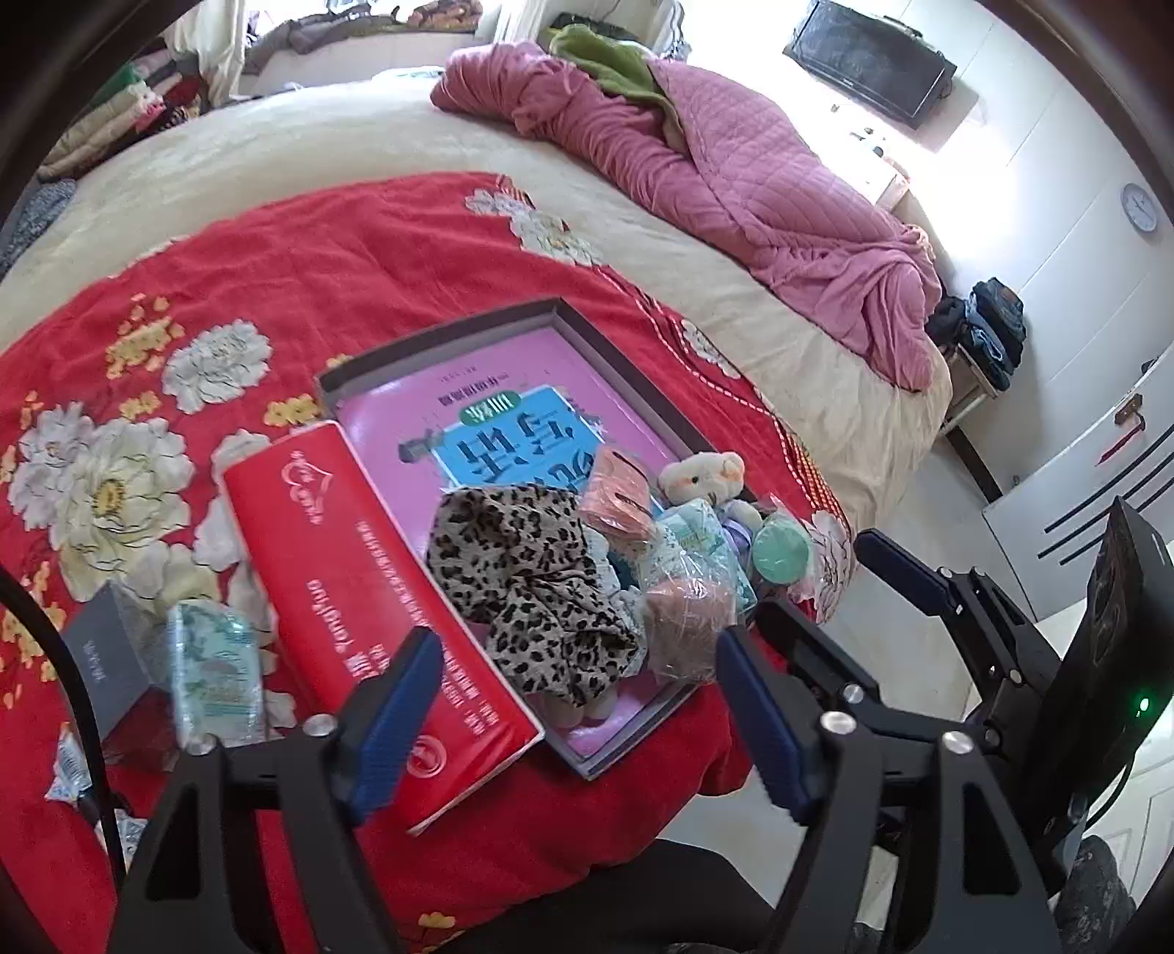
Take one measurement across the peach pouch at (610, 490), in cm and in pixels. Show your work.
True size ~ 4.1 cm
Edge pixels: (587, 483), (651, 504)
Apparent size = sqrt((651 - 587)**2 + (504 - 483)**2) = 67 px
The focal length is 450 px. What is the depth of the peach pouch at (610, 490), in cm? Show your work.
Depth = focal length * true size / apparent size = 450 * 4.1 / 67 = 27.5 cm
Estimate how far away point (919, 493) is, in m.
1.372
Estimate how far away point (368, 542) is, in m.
0.173
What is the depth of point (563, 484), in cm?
30.9
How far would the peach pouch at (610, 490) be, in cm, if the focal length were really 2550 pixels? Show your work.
Depth = focal length * true size / apparent size = 2550 * 4.1 / 67 = 156.0 cm
